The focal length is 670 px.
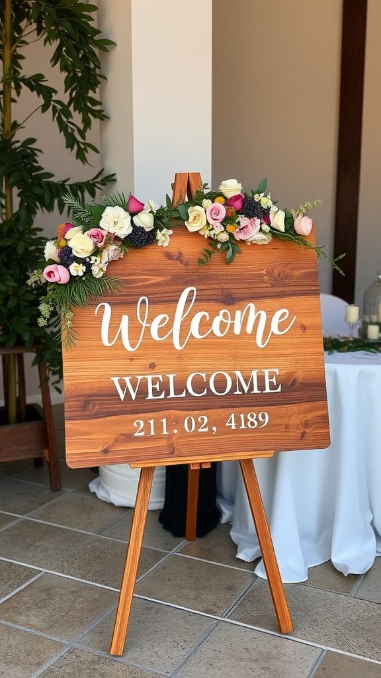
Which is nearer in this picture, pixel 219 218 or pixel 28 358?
pixel 219 218

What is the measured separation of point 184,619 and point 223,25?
12.7 feet

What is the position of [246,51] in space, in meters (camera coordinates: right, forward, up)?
(0.38, 4.53, 1.93)

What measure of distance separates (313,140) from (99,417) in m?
3.51

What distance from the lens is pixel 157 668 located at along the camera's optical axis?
5.79ft

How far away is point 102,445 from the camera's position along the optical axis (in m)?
1.72

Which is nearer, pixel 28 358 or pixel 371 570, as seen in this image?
pixel 371 570

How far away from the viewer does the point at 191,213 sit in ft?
5.66

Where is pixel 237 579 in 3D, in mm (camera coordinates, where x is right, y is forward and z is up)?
(153, 2207, -786)

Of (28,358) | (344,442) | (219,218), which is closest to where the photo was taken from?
(219,218)

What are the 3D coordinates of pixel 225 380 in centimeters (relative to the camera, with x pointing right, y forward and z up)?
(9, 180, -11)

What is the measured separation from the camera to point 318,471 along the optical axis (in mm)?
2271

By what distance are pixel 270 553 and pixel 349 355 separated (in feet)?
2.60

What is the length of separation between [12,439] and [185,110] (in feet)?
5.01

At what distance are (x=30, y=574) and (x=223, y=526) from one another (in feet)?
2.45

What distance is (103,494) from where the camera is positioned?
9.37 feet

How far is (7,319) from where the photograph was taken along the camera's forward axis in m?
2.74

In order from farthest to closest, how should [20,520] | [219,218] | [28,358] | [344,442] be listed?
[28,358]
[20,520]
[344,442]
[219,218]

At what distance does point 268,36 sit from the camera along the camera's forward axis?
4508 millimetres

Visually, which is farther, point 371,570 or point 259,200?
point 371,570

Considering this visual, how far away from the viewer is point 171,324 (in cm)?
176

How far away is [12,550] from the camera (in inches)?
94.8

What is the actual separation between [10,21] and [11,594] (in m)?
2.12
